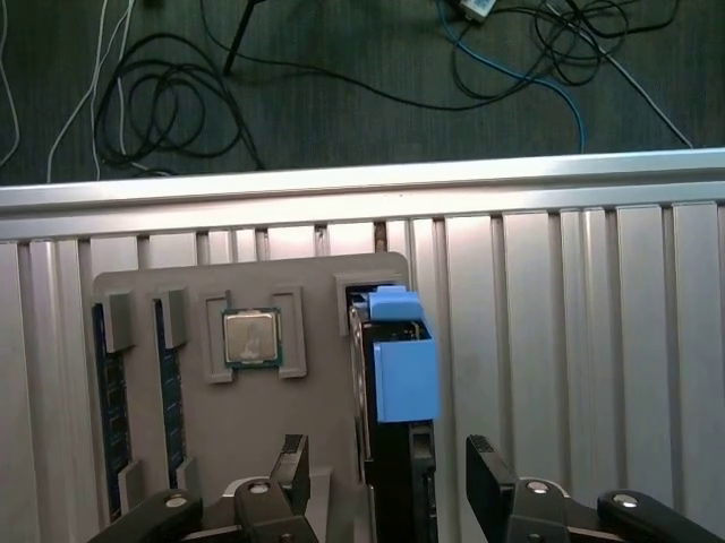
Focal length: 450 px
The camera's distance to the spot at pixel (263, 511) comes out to 92 millimetres.
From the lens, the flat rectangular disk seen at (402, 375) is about 143 millimetres away.
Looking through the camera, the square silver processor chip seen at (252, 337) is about 281 millimetres away.
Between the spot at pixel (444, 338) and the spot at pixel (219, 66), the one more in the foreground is the spot at pixel (444, 338).
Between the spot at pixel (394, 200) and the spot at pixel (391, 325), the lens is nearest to the spot at pixel (391, 325).
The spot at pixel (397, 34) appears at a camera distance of 1123 millimetres.
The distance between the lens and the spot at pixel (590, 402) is 309 millimetres.
